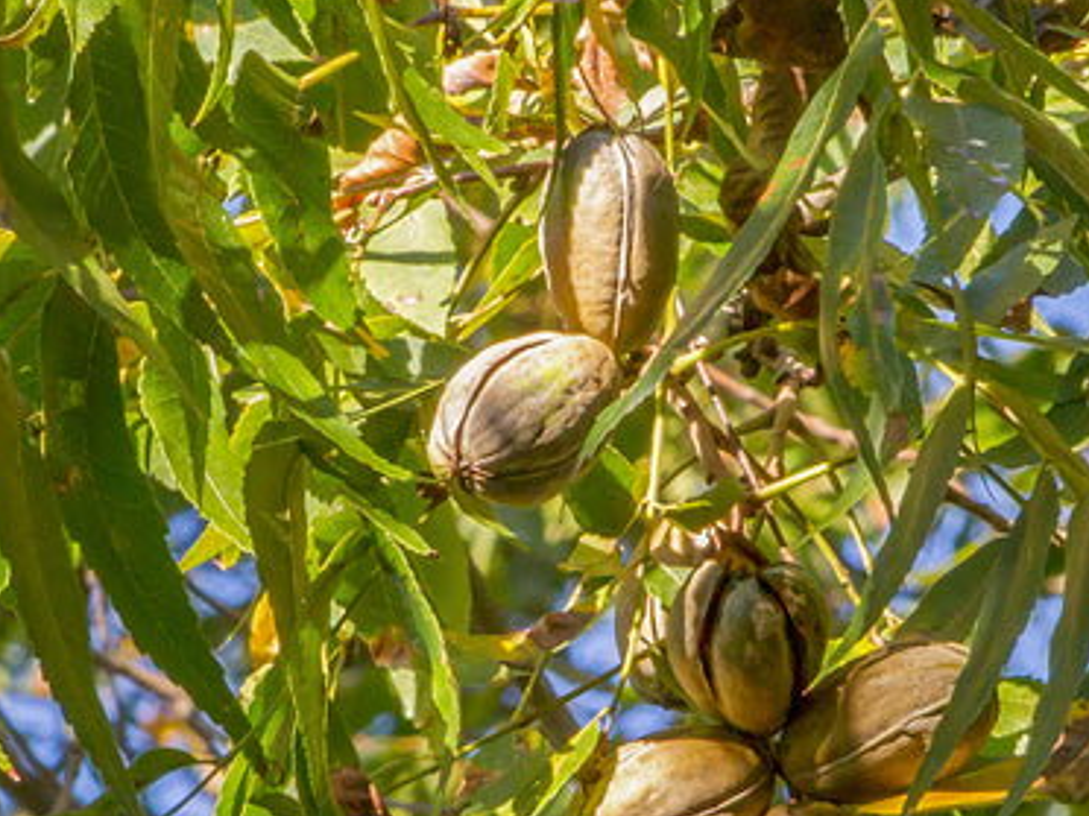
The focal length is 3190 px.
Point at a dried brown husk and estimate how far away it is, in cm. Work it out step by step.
Pixel: (610, 238)
Endpoints: (607, 130), (616, 349)
Size in pixels = sqrt((616 - 607)^2 + (349 - 130)^2) = 219 px
True size ≈ 4.5 cm
Depth = focal length * true size / size in pixels = 3190 * 4.5 / 219 = 65.5 cm
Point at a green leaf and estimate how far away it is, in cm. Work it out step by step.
Pixel: (118, 504)
Endpoints: (48, 311), (235, 738)
Size in pixels = sqrt((235 - 48)^2 + (738 - 311)^2) = 466 px
True size ≈ 9.1 cm
Depth = focal length * true size / size in pixels = 3190 * 9.1 / 466 = 62.3 cm
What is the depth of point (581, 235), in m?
0.653
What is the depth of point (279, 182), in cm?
67.7
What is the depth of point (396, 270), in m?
0.813
